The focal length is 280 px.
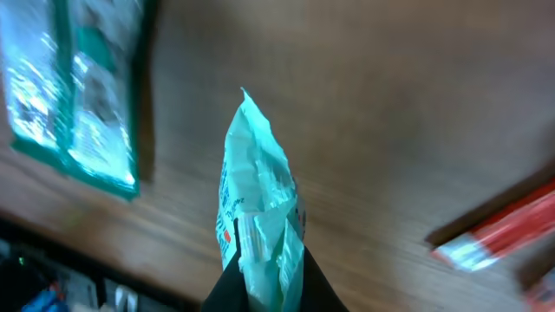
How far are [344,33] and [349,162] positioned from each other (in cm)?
8.8

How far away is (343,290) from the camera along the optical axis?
0.266 metres

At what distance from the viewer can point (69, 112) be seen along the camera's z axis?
0.794 ft

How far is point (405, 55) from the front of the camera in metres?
0.167

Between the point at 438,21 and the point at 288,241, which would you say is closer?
the point at 288,241

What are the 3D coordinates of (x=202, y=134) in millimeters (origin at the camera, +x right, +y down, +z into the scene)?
(-59, -17, 231)

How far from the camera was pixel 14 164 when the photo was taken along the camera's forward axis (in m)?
0.320

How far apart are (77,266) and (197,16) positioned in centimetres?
35.0

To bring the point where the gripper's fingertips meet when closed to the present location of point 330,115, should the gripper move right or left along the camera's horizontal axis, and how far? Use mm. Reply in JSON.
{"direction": "right", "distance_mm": 39}

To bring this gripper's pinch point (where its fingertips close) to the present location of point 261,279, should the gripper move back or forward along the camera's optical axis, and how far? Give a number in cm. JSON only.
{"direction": "back", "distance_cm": 2.6}

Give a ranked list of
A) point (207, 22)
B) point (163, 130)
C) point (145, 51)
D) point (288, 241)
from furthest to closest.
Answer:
point (163, 130) > point (145, 51) > point (207, 22) > point (288, 241)

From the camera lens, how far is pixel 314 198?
0.751 ft

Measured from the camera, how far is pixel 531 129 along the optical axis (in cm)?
16.6

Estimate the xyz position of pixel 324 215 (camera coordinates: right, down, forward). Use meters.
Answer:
(0.042, 0.050, 0.234)

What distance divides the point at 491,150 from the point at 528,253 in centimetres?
9.0

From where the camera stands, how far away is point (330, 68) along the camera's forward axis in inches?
7.13

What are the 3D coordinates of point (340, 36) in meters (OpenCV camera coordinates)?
(0.040, -0.073, 0.172)

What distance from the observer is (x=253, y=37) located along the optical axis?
18.6 centimetres

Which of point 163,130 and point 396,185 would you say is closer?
point 396,185

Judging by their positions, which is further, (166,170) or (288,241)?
(166,170)

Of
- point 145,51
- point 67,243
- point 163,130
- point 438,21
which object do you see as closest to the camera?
point 438,21

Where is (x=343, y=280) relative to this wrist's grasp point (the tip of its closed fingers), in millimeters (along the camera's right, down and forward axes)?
(64, 81, 165)

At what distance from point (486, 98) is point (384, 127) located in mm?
59

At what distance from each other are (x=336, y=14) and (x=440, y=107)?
0.283 ft

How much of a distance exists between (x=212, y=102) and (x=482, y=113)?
0.180 m

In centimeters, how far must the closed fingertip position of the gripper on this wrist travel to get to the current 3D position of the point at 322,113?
12.4

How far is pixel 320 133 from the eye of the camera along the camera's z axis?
203 mm
